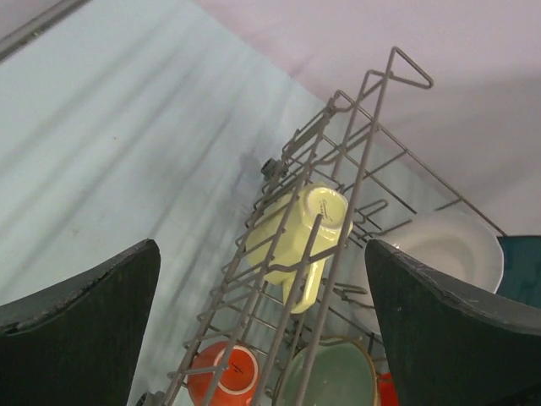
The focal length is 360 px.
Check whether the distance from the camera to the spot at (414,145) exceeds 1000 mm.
no
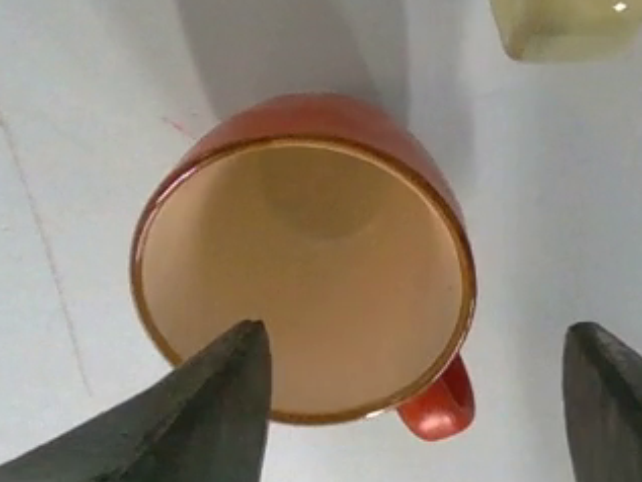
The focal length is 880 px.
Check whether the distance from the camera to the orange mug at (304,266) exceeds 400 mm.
no
